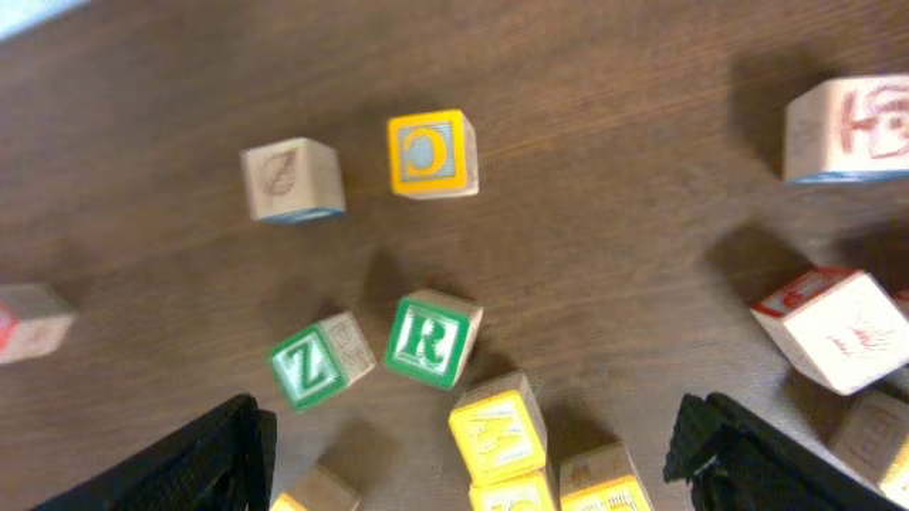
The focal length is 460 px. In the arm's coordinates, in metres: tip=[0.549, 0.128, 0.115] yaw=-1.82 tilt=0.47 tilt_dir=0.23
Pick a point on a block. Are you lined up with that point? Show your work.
Block: at (436, 318)
Going straight down, the gripper lands at: (510, 328)
Offset right in the image ≈ -0.026 m
Offset up in the image ≈ 0.008 m
Image right, in the arm's axes = (cos(yaw), sin(yaw)) = (cos(-1.82), sin(-1.82)) = (-0.247, -0.969)
Image up, in the arm's axes = (-sin(yaw), cos(yaw)) = (0.969, -0.247)
Move = offset right * image right + offset up * image up = -0.026 * (-0.247, -0.969) + 0.008 * (0.969, -0.247) = (0.014, 0.023) m
New position = tip + move = (0.549, 0.128) + (0.014, 0.023) = (0.563, 0.151) m
Distance to move = sqrt(0.014^2 + 0.023^2) = 0.027 m
Lined up (within 0.02 m)? 0.027 >= 0.02, so no
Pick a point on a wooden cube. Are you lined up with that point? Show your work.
Wooden cube: at (497, 425)
Going straight down, the gripper lands at: (510, 328)
Offset right in the image ≈ -0.001 m
Offset up in the image ≈ -0.033 m
Image right, in the arm's axes = (cos(yaw), sin(yaw)) = (cos(-1.82), sin(-1.82)) = (-0.247, -0.969)
Image up, in the arm's axes = (-sin(yaw), cos(yaw)) = (0.969, -0.247)
Move = offset right * image right + offset up * image up = -0.001 * (-0.247, -0.969) + (-0.033) * (0.969, -0.247) = (-0.032, 0.009) m
New position = tip + move = (0.549, 0.128) + (-0.032, 0.009) = (0.517, 0.137) m
Distance to move = sqrt((-0.032)^2 + 0.009^2) = 0.033 m
Lined up (within 0.02 m)? 0.033 >= 0.02, so no
